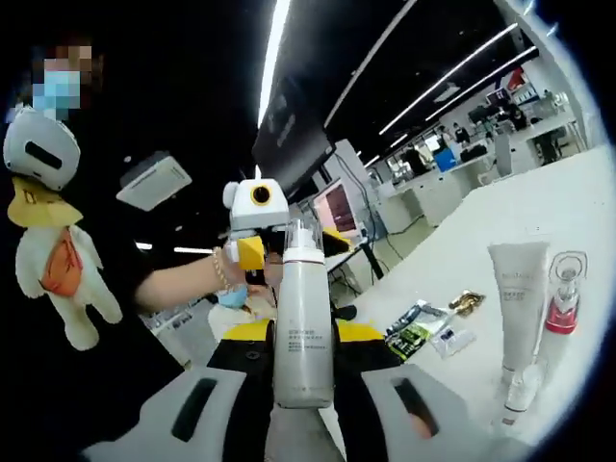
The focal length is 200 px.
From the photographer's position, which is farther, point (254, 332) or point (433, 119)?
point (433, 119)

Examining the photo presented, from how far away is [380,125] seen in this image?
4672 mm

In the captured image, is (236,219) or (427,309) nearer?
(236,219)

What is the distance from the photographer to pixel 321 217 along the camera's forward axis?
0.97 meters

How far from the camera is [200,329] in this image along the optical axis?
0.78 meters

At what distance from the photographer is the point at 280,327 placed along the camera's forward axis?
0.10 meters

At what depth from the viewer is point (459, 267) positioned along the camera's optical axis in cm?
40.4

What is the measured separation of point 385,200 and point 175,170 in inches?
137.74

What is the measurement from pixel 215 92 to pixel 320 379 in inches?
106.42

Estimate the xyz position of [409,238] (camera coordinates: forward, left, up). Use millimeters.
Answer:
(3038, -1719, -109)

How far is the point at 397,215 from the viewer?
11.714ft

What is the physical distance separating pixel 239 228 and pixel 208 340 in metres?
0.80

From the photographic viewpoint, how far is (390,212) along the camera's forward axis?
11.727ft

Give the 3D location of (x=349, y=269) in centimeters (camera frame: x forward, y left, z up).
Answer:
(213.1, -48.3, -41.4)

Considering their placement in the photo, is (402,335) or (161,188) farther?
(161,188)

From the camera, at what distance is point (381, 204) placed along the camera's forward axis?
11.865ft

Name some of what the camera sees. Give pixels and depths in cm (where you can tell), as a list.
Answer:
- red band (563, 308)
- white tube (520, 298)
- white table (539, 207)
- tall white pump bottle (303, 313): 10.0 cm

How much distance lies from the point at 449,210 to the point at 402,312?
2599mm
